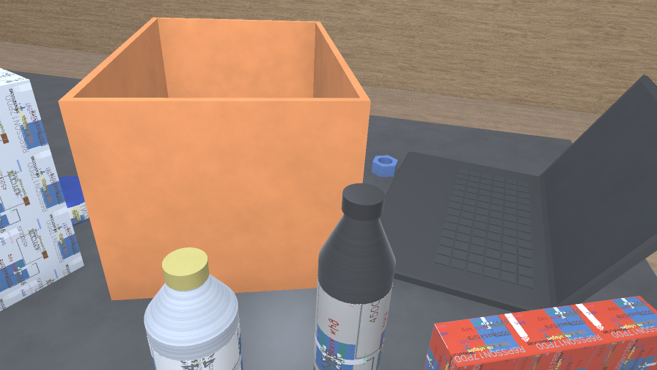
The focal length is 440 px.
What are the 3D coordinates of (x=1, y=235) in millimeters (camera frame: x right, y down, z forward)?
(-315, 48, 426)

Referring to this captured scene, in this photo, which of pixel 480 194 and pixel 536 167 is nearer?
pixel 480 194

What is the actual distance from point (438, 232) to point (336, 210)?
0.643 feet

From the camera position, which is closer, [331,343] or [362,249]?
[362,249]

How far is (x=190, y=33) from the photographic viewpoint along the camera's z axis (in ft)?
2.280

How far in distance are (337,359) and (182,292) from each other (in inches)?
5.48

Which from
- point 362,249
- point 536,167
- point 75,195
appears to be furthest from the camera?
point 536,167

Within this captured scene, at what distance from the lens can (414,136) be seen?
888 millimetres

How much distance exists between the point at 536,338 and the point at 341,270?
0.158 m

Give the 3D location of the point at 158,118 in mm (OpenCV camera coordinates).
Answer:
(-145, -57, 378)

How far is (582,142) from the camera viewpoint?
0.664m

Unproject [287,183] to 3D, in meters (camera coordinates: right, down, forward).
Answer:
(-0.039, -0.001, 0.427)

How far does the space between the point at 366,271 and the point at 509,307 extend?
0.247m

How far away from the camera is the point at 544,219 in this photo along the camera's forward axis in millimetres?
619

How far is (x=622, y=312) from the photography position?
362 millimetres

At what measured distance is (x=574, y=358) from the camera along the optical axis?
0.335 metres

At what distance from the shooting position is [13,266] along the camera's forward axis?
0.445 meters

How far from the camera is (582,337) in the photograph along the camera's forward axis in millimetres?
337

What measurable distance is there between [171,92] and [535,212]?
60.0 cm

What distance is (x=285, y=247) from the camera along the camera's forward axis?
466 millimetres

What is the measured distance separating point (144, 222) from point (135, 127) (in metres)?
0.098

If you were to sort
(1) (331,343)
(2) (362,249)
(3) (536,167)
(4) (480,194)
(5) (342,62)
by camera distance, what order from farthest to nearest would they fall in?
(3) (536,167) > (4) (480,194) > (5) (342,62) > (1) (331,343) > (2) (362,249)

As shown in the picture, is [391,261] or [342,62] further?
[342,62]
